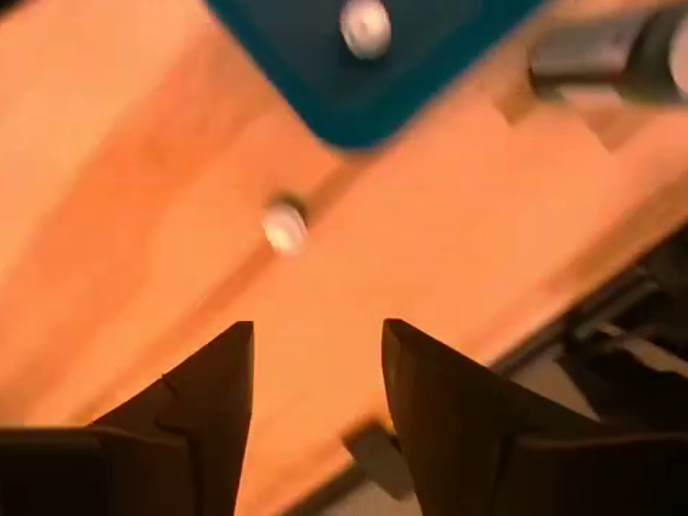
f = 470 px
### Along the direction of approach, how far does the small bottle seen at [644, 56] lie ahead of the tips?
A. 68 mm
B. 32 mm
A. 68 mm

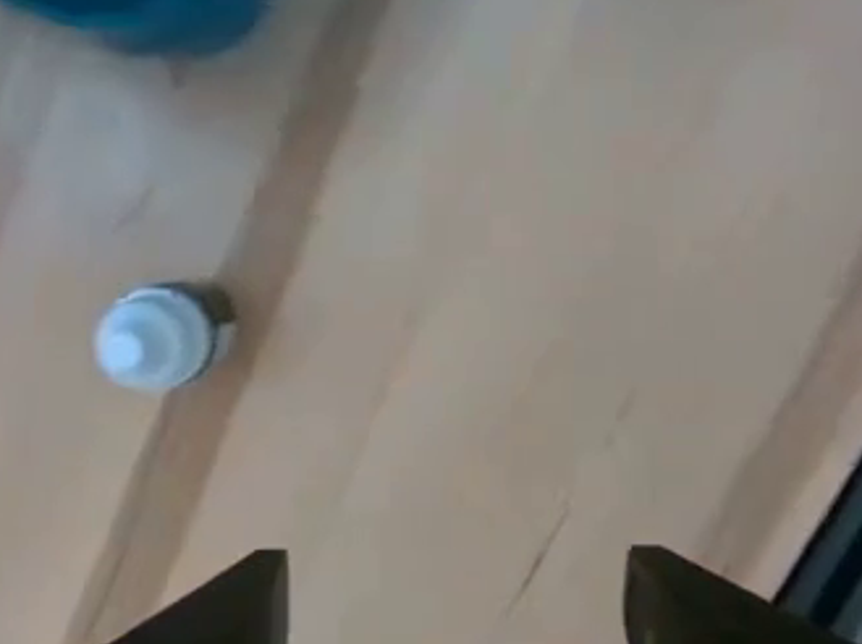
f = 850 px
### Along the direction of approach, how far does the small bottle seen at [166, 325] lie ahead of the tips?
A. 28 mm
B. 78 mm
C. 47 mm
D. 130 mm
C. 47 mm

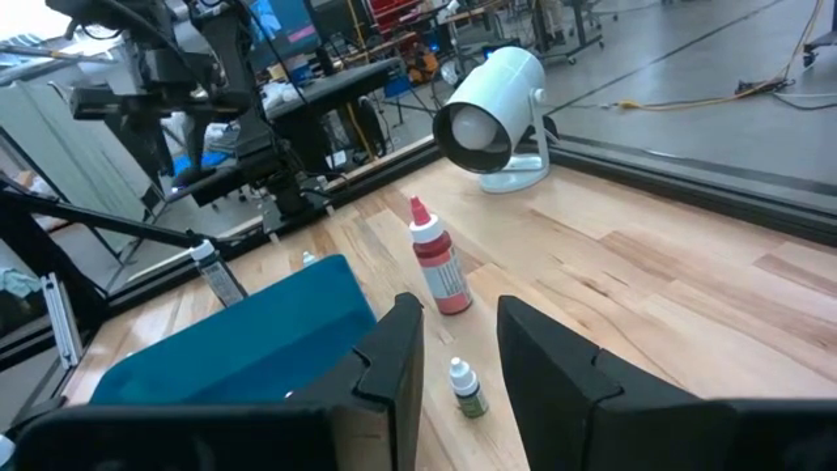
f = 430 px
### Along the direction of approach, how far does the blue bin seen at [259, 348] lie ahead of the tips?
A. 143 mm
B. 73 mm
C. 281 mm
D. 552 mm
C. 281 mm

